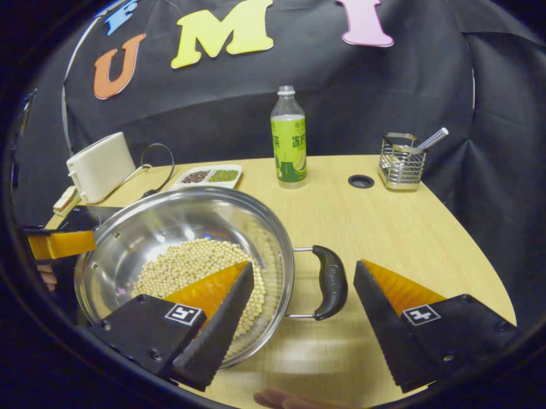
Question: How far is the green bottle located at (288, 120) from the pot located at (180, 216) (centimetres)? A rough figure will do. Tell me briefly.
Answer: About 25 cm.

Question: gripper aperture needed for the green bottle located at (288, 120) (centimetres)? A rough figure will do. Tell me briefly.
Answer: About 6 cm, judging by the image.

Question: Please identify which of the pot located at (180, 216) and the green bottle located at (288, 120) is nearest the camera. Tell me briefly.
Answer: The pot is nearer the lens.

